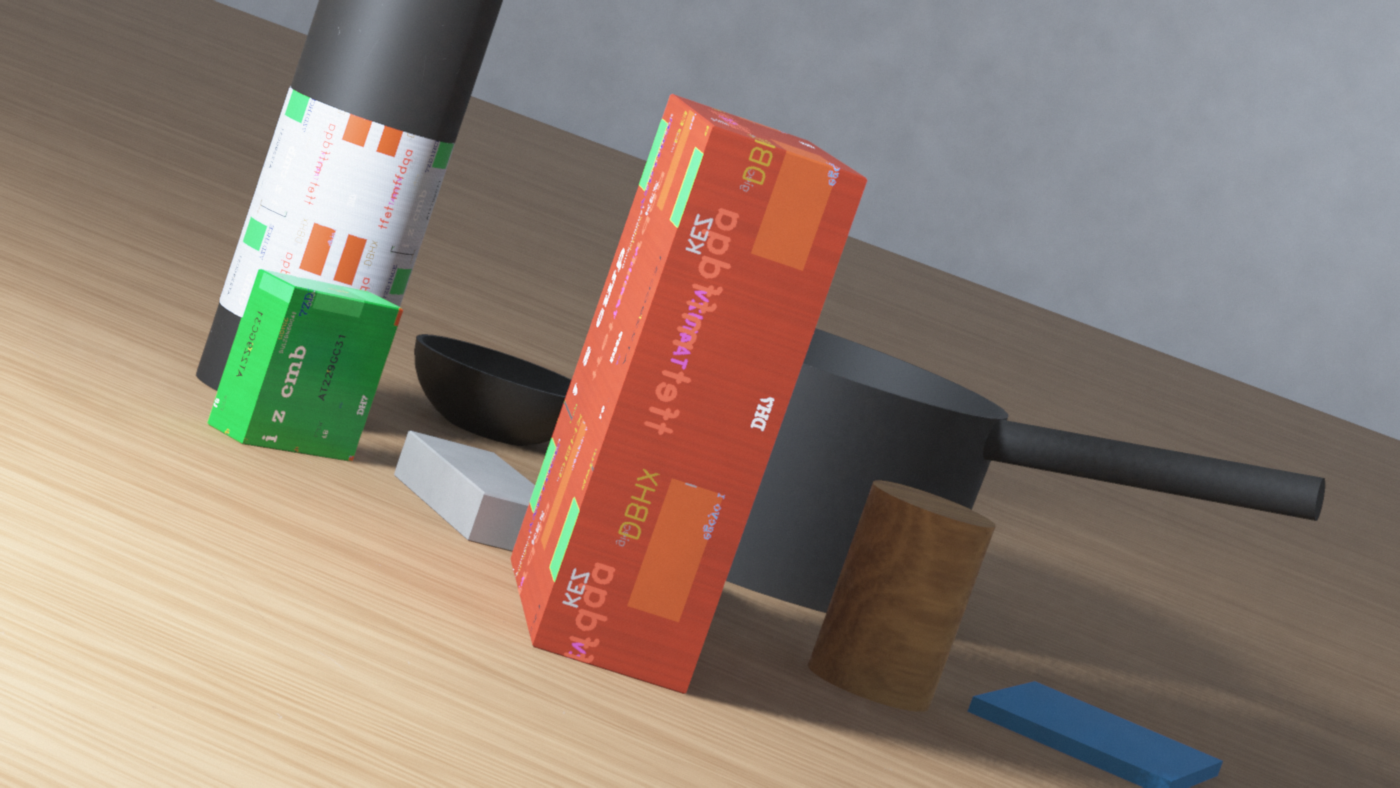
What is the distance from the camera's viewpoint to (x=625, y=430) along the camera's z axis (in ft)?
4.331

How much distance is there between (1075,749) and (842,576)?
13.3cm

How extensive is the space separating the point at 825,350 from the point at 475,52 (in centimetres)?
27.9

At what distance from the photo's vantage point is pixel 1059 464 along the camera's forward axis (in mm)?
1652

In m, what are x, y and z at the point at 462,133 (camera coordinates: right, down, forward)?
(-0.281, -0.308, 3.882)

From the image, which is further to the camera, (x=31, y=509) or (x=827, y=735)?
(x=827, y=735)

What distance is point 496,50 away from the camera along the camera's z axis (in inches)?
181.28

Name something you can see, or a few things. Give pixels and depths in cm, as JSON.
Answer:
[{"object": "box", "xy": [680, 392], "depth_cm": 132.0}]

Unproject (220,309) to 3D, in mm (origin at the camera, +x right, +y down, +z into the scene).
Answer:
(-243, -43, 1666)

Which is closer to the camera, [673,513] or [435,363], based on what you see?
[673,513]

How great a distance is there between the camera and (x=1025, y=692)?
156.3 centimetres

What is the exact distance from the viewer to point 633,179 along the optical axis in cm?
410.6

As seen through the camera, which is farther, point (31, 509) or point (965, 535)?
point (965, 535)

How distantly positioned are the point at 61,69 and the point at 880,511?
169.9 cm

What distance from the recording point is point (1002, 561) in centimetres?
200.7

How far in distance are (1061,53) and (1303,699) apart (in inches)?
100.94

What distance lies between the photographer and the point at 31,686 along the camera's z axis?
1.033 meters

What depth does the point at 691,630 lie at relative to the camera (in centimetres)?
133.7
